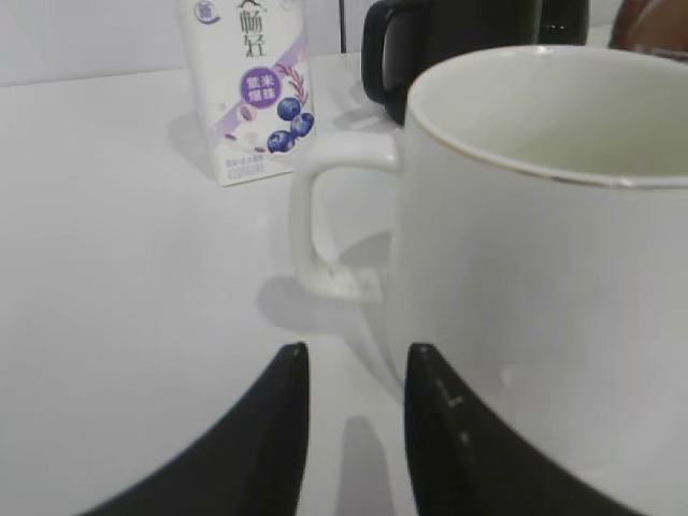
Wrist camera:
How much must you move, and which ways, to put your fingers on the handle at x=340, y=149? (in centimetres) Digits only. Use signs: + is right and up and forward.
(-0.4, 4.9, 3.6)
